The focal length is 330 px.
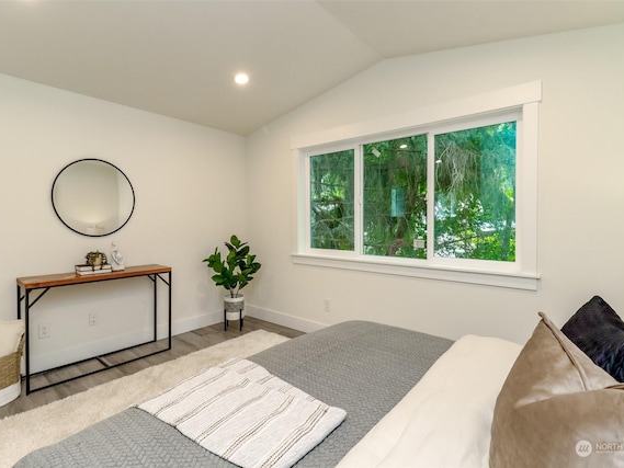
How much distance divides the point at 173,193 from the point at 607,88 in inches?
143

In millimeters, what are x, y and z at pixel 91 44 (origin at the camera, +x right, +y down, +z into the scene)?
(-1535, -1319, 2280)

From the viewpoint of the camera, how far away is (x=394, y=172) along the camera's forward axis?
3.10m

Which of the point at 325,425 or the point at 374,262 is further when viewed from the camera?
the point at 374,262

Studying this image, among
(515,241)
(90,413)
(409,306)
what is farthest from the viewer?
(409,306)

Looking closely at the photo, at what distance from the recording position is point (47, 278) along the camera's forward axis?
2.49 meters

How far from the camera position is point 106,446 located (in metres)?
0.88

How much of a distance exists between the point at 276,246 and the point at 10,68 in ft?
8.93

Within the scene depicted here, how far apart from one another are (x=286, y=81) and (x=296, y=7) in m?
0.90

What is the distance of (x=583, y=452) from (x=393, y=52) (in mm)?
2897

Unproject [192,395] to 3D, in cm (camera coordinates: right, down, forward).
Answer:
(-41, 55, 112)

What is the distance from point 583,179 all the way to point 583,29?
0.92m

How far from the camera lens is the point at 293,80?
10.1ft

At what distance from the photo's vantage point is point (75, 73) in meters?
2.56

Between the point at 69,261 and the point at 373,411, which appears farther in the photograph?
the point at 69,261

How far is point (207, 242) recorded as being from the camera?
387 cm

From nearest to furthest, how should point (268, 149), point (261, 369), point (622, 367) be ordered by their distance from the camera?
1. point (622, 367)
2. point (261, 369)
3. point (268, 149)

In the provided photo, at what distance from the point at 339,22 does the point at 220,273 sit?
264cm

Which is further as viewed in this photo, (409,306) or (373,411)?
(409,306)

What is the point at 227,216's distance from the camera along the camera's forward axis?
4067mm

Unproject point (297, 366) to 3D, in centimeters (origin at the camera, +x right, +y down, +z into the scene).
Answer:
(-6, 57, 141)

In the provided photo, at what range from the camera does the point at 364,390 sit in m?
1.23

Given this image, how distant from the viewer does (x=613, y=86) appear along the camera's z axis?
2.02m
